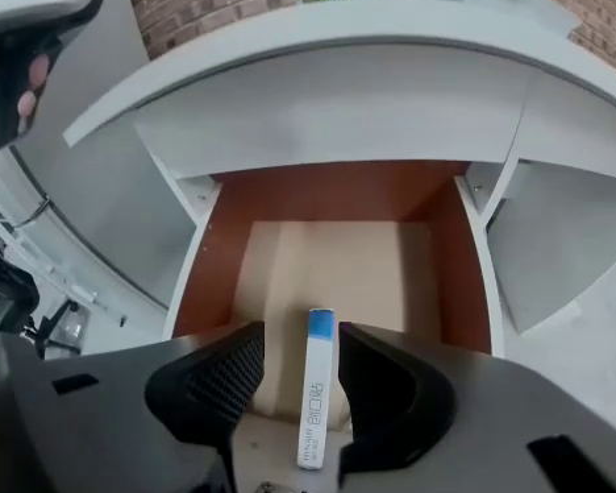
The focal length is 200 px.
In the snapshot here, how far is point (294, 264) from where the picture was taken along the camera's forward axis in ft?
0.87

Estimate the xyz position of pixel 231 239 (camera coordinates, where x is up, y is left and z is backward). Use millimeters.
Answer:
(8, 100, -251)

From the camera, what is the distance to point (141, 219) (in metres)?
0.46

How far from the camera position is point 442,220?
19.7cm

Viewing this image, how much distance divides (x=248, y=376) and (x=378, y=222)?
22.8cm

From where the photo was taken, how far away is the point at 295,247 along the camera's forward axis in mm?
273

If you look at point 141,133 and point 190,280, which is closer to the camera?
point 141,133

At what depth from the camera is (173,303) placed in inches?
6.83

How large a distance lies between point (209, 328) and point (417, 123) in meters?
0.28

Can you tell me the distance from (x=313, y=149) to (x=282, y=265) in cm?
17.5

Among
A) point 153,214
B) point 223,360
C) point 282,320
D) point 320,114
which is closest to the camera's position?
point 223,360

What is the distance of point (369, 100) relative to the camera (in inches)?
3.67

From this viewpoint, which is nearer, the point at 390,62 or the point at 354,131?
the point at 390,62

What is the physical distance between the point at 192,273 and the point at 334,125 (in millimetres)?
186

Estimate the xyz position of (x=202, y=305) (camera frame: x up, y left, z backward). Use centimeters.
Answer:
(-6.6, 11.6, -20.4)

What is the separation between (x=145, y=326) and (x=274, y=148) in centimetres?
52.2

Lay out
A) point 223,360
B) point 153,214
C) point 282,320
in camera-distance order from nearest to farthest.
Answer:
point 223,360, point 282,320, point 153,214

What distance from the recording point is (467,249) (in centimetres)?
15.1

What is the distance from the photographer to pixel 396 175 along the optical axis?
180mm

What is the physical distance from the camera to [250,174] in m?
0.20

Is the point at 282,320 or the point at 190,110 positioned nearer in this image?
the point at 190,110

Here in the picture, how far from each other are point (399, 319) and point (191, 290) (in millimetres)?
225

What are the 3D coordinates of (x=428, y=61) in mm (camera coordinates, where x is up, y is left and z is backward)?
(94, -63, -68)
